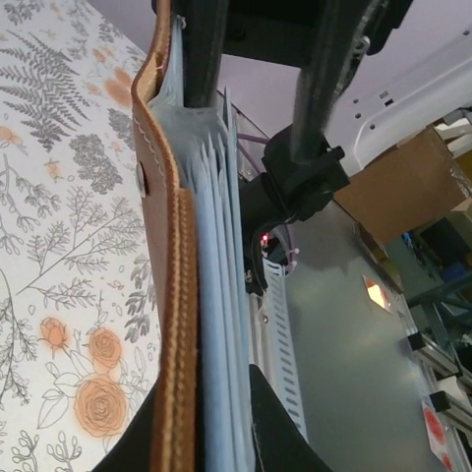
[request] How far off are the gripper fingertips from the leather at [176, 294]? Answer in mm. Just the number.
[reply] 33
